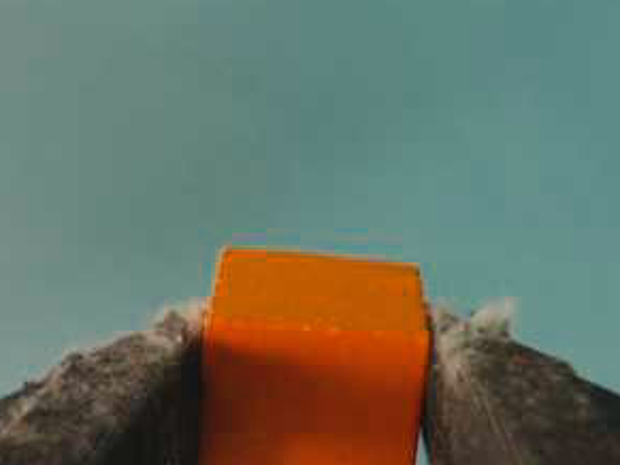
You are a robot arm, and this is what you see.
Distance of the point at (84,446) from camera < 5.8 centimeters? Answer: no
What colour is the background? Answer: Muted blue-green
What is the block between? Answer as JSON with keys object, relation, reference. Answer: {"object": "block", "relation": "between", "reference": "two gripper fingers"}
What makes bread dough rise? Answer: Yeast
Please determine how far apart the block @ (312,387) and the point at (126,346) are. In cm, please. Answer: 2 centimeters
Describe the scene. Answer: An orange block with flat faces sits between two dark grey, fuzzy-edged gripper fingers at the bottom of the view. Behind them is a plain, blurry blue-green background with nothing else on it.
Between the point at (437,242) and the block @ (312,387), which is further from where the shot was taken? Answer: the point at (437,242)
